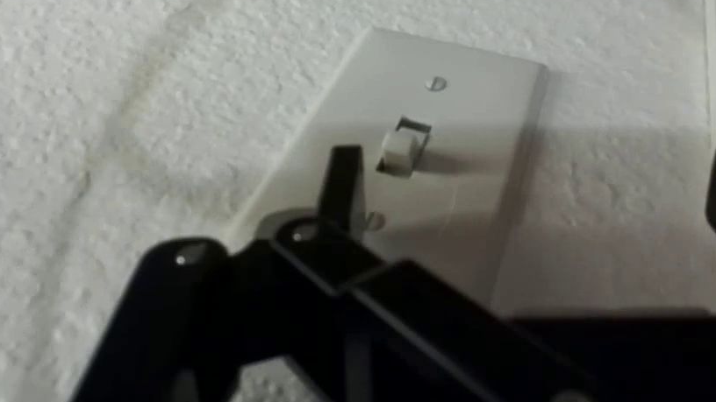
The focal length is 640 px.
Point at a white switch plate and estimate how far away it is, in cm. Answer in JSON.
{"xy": [482, 93], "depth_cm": 21.2}
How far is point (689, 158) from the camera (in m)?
0.20
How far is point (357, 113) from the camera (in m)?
0.20
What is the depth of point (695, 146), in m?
0.20
